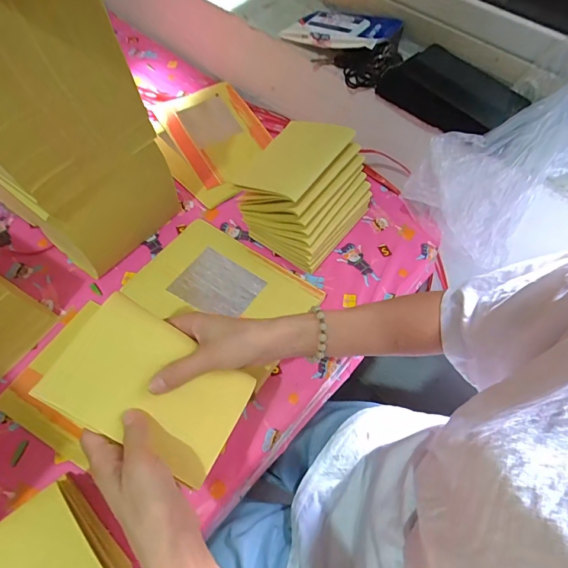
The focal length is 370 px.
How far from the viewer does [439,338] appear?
40.3cm

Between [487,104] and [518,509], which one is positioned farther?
[487,104]

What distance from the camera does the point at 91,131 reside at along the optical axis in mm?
399

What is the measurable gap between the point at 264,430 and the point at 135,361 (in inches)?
7.05

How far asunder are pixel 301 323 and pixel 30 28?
0.344 meters

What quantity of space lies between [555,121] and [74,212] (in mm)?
565

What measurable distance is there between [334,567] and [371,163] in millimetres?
600

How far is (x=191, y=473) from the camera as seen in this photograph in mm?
322

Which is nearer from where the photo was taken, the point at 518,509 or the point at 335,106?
the point at 518,509

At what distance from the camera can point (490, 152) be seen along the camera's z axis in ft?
1.517

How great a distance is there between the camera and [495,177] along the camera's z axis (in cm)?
48.9

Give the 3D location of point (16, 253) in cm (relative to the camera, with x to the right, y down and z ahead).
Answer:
(-38.7, -4.4, 54.1)

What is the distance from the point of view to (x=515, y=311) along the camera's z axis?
1.047ft

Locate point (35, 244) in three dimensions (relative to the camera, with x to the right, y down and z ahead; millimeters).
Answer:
(-366, -59, 552)

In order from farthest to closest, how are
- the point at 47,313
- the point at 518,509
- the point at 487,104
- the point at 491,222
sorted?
the point at 487,104
the point at 491,222
the point at 47,313
the point at 518,509

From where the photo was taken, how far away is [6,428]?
0.426 m

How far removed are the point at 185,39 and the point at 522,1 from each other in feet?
2.075

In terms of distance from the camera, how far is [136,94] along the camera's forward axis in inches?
16.49

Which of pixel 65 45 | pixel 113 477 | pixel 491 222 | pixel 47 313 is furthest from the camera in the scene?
pixel 491 222

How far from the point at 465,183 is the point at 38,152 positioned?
500mm

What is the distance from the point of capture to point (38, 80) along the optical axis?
333mm

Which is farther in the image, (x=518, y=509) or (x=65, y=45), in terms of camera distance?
(x=65, y=45)

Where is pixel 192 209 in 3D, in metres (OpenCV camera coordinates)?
(-0.147, -0.121, 0.604)
